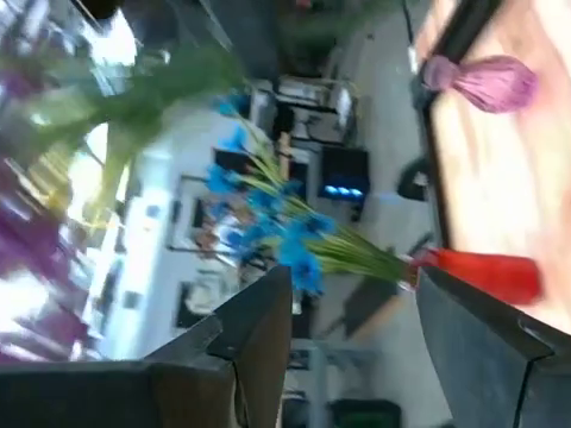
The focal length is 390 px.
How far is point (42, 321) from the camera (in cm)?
347.0
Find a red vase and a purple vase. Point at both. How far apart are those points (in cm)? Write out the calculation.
Red vase: pixel (476, 274), depth ≈ 36.9 cm
Purple vase: pixel (482, 81), depth ≈ 40.5 cm
Gap across the image ≈ 20.0 cm
Depth gap = 40.5 - 36.9 = 3.6 cm
Straight-line distance = √(gap across the image² + depth gap²) = √(20.0² + 3.6²) = 20.3 cm
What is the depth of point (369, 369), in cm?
324.2
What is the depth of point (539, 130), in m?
0.40
